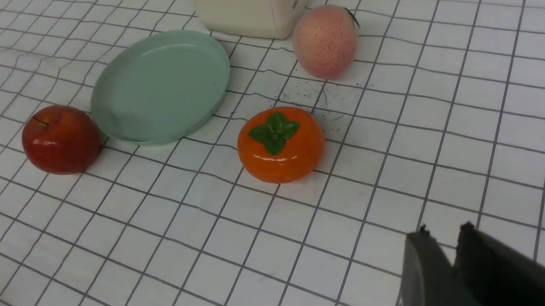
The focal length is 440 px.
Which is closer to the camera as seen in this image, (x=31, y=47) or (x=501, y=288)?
(x=501, y=288)

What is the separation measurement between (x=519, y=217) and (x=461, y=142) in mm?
92

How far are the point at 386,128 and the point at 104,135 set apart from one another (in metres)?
0.35

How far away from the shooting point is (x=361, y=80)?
0.53 metres

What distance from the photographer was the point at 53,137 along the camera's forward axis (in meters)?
0.49

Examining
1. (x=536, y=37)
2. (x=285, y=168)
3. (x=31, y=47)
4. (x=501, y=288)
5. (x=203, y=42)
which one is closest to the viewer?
(x=501, y=288)

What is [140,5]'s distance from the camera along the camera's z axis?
721mm

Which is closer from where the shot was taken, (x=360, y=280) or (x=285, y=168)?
(x=360, y=280)

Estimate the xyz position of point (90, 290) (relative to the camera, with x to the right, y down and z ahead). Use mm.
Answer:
(-188, 142, 450)

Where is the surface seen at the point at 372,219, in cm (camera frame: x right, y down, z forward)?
(9.7, 6.5, 42.4)

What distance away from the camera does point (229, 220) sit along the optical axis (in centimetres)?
45.9

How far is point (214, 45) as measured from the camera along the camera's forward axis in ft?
1.93

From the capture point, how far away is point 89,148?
1.696ft

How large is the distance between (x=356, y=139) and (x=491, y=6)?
9.83 inches

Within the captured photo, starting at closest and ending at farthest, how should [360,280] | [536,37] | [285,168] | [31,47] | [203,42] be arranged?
[360,280] < [285,168] < [536,37] < [203,42] < [31,47]

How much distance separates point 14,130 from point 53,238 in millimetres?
210

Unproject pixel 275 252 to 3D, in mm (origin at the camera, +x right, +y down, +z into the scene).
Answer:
(3, 98, 427)

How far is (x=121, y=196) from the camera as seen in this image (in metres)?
0.51

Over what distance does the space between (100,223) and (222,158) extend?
156 millimetres

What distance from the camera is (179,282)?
1.418 feet

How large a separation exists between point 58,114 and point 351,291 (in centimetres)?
37.3

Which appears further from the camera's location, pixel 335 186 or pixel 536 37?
pixel 536 37

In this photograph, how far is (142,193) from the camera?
1.653 feet
